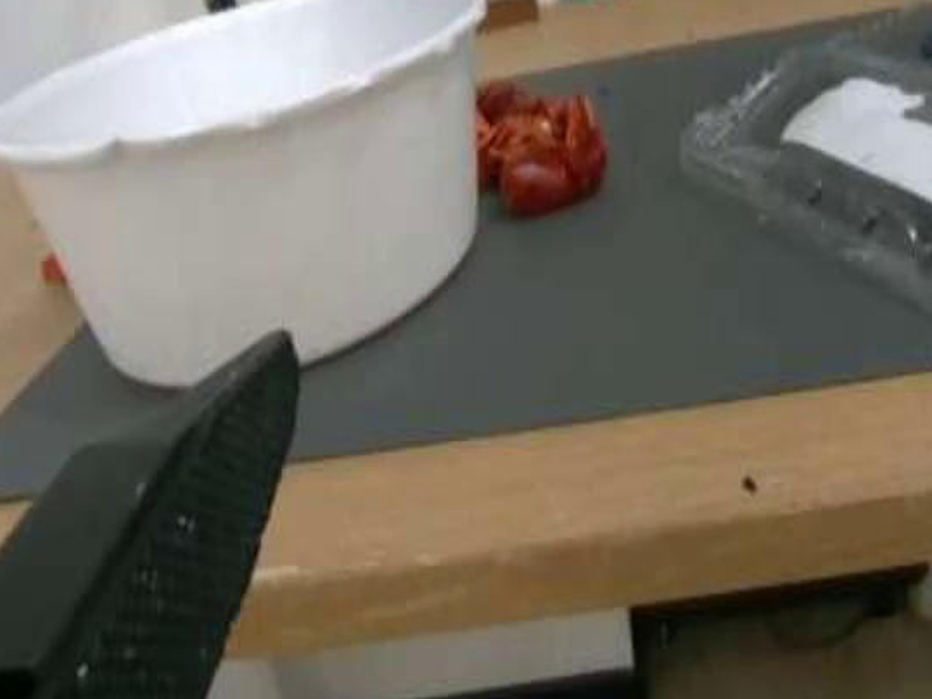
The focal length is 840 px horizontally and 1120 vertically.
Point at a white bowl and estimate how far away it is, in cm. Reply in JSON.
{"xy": [253, 172], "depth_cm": 31.3}
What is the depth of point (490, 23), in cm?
82.3
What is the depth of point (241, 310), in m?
0.340
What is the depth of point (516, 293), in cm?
38.3
